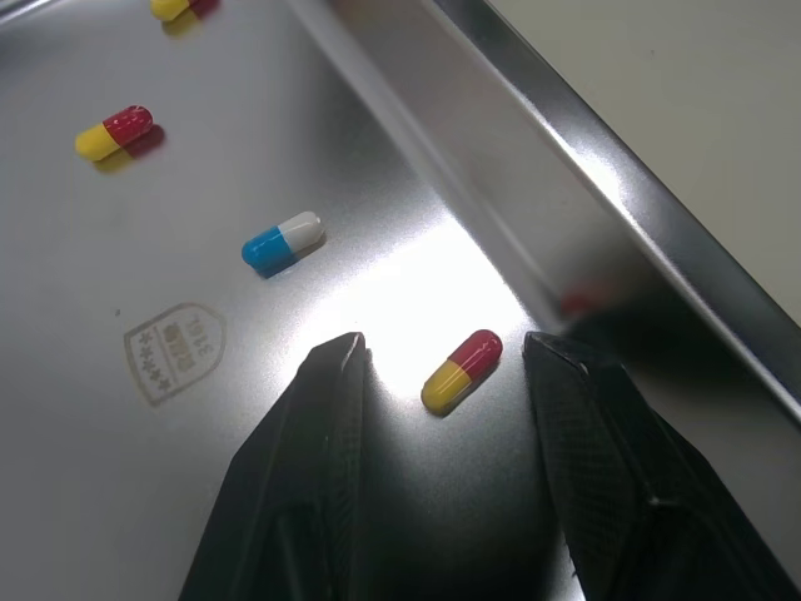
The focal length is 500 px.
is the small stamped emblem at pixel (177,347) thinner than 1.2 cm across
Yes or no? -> no
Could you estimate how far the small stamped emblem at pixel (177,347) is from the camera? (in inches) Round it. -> 4 in
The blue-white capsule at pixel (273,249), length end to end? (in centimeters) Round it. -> 2 cm
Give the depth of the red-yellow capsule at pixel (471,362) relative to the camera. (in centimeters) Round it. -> 10 cm
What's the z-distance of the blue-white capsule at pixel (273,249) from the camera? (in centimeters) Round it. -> 11 cm
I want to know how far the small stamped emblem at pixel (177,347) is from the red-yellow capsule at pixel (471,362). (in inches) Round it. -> 3 in
